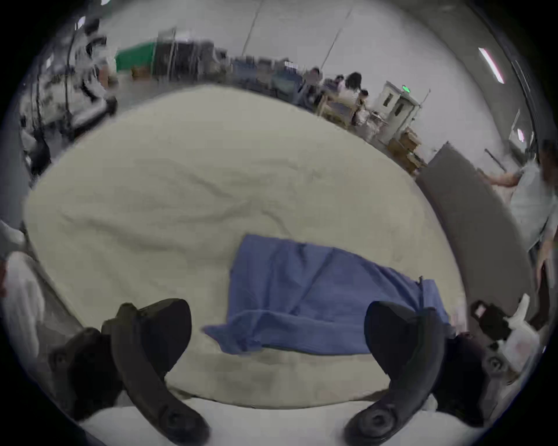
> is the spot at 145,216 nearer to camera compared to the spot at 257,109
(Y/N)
Y.
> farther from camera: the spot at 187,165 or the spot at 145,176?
The spot at 187,165.
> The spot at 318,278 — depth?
0.255 metres.
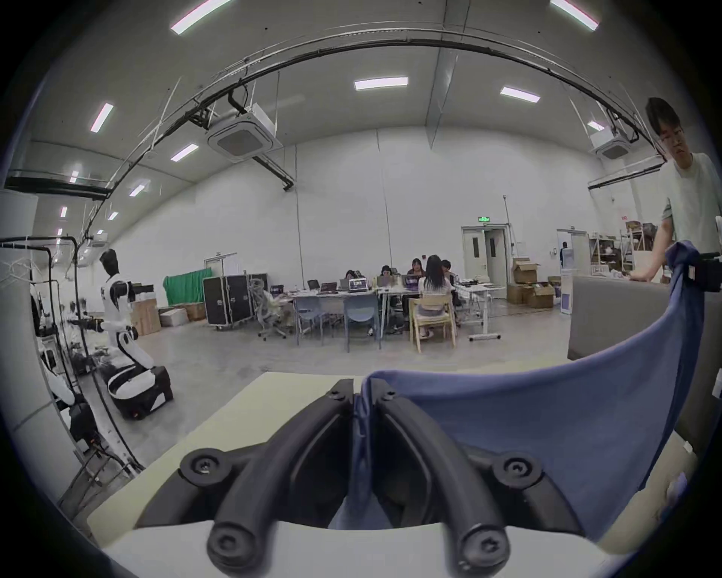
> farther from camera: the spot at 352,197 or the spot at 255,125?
The spot at 352,197.
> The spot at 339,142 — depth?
5.565 metres.
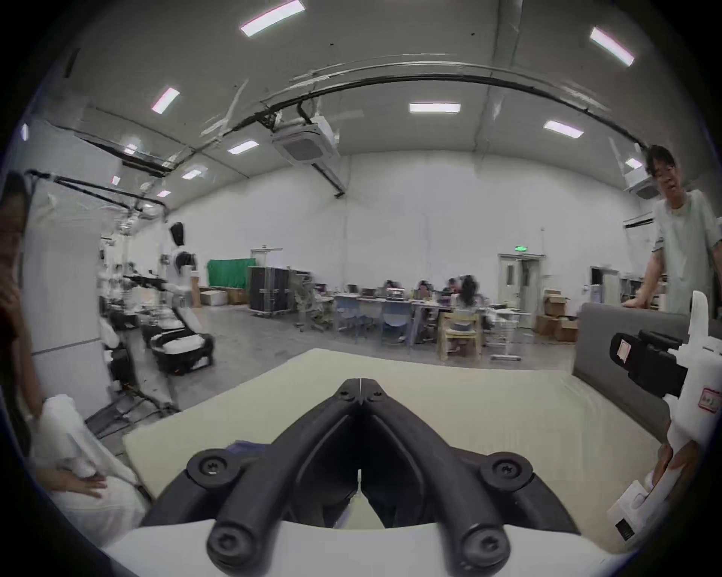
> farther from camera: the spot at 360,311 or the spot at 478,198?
The spot at 478,198.
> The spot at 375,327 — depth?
4.995 metres.
